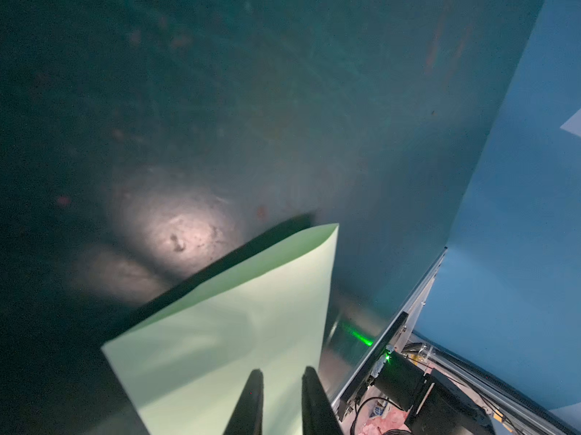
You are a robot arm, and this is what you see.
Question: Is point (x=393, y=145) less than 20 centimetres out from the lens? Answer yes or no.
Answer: yes

